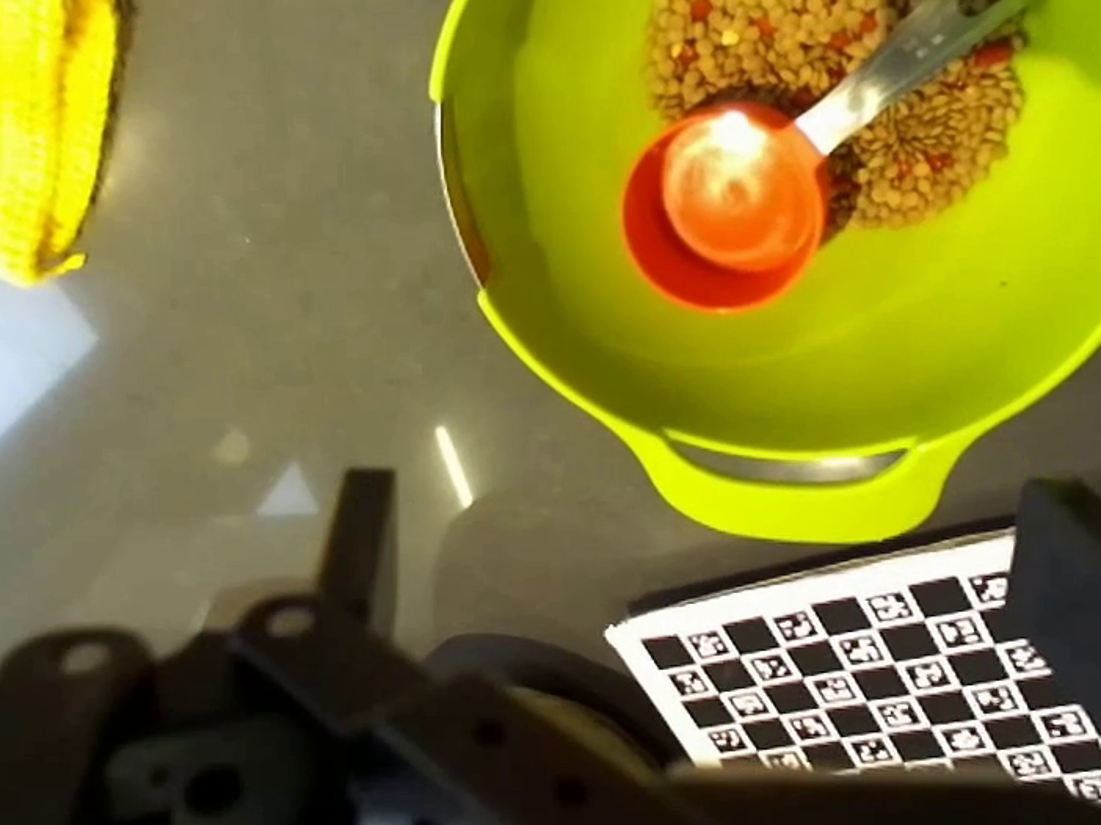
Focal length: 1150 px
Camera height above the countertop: 36.7 cm
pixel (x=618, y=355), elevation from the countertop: 6.4 cm
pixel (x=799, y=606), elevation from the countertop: 1.7 cm
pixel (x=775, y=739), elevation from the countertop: 1.8 cm
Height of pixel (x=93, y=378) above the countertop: 0.0 cm
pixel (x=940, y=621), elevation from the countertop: 1.7 cm
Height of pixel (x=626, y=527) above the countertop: 0.0 cm
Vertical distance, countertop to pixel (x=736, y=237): 4.1 cm
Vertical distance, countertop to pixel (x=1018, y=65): 2.0 cm
